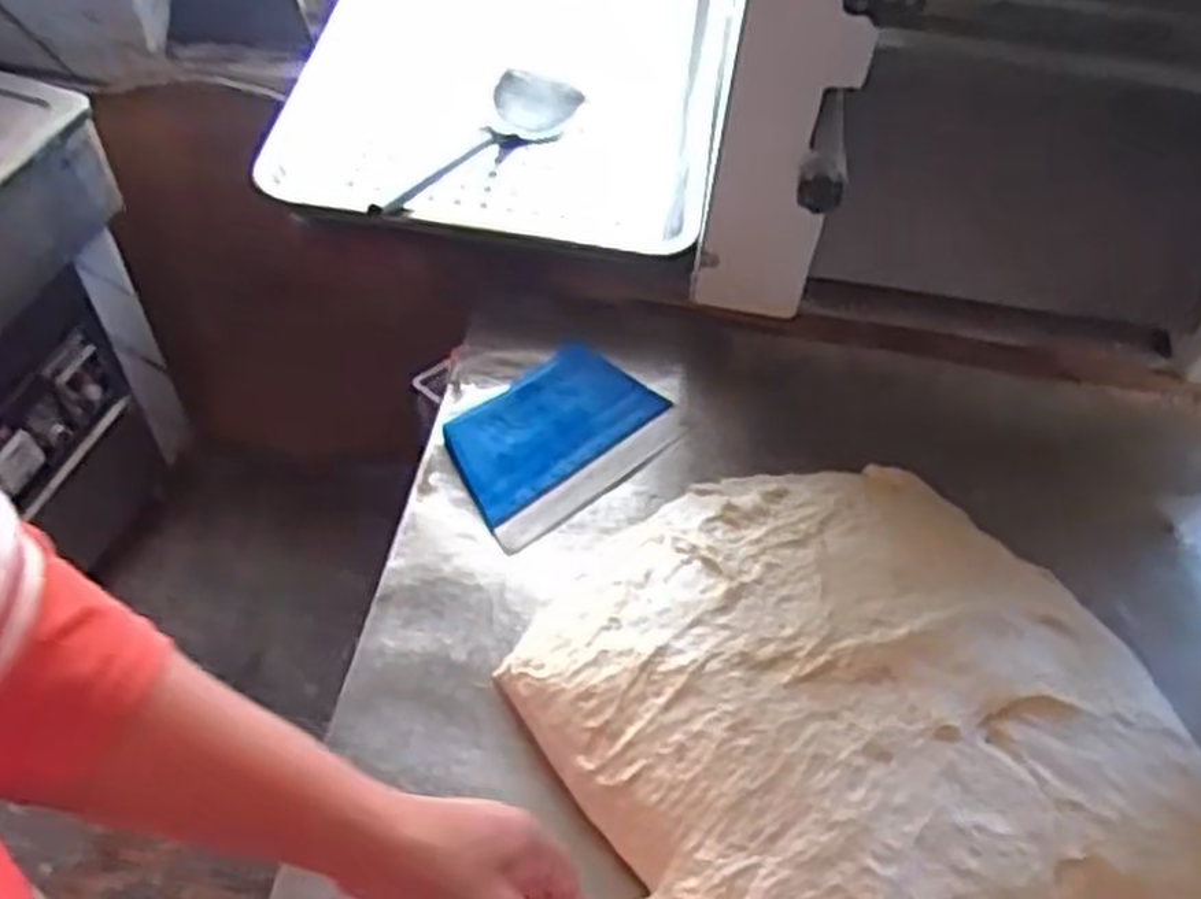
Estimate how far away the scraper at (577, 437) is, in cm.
85.9
